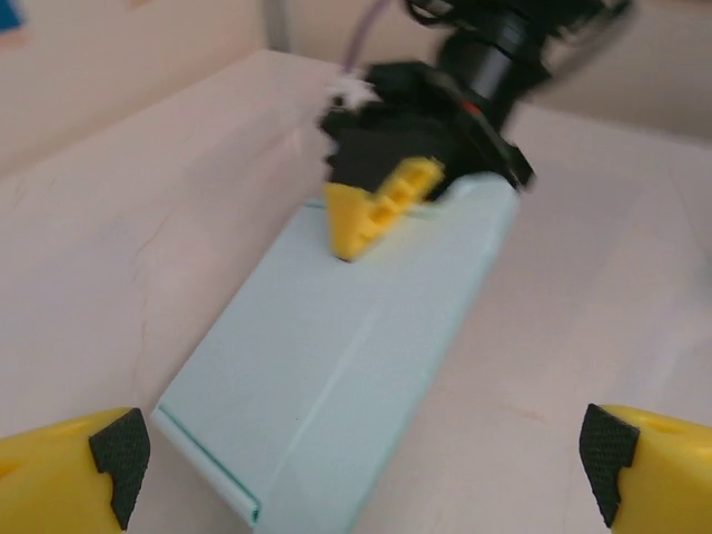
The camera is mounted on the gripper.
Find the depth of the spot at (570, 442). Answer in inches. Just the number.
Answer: 10.3
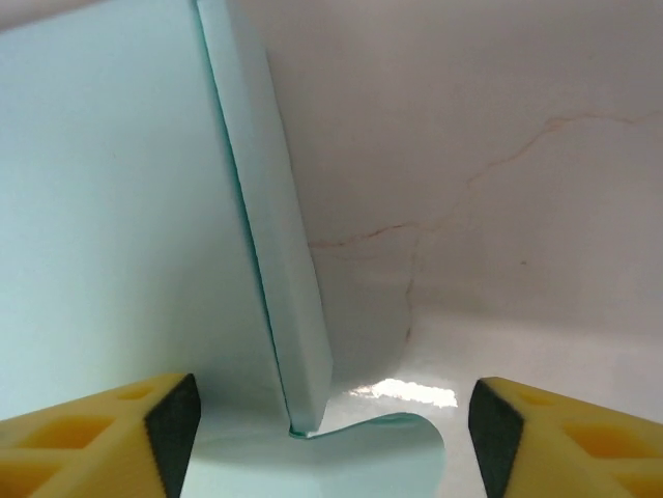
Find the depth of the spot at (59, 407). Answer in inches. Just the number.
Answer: 2.9
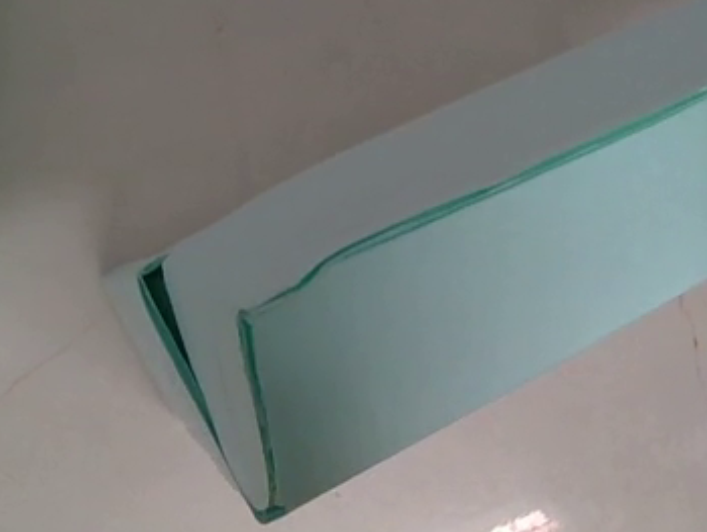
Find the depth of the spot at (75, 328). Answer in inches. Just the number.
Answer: 7.8
